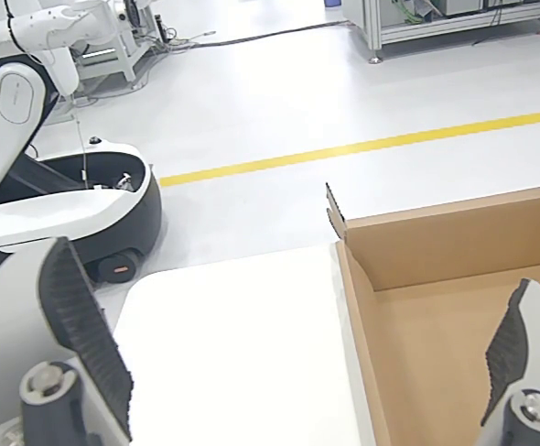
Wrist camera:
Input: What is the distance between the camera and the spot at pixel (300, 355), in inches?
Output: 14.9 in
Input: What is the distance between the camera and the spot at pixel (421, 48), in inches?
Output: 117.0 in
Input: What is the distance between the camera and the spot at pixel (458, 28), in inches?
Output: 113.5 in
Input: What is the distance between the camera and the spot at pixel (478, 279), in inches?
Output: 15.5 in
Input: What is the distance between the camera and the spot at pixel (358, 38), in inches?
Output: 134.4 in
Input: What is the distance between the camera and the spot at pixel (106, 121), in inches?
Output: 121.7 in
